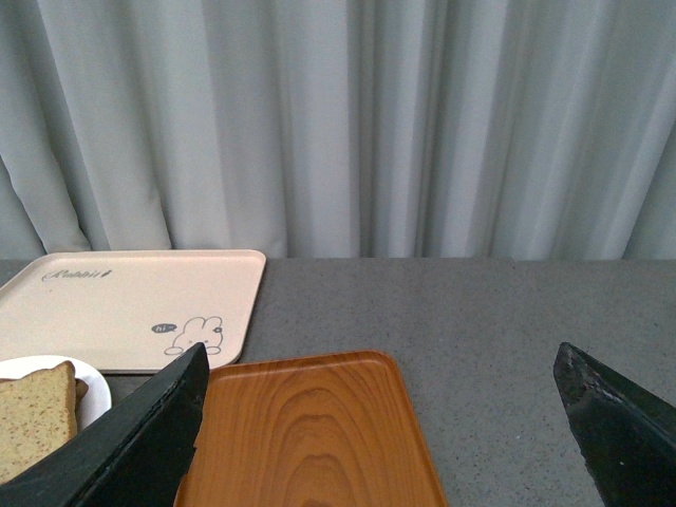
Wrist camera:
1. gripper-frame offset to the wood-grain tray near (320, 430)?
0.026 m to the left, 0.283 m down, 0.197 m forward
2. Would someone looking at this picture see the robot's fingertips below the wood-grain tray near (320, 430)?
no
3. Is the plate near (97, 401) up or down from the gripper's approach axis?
down
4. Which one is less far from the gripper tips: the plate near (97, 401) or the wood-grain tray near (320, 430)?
the wood-grain tray
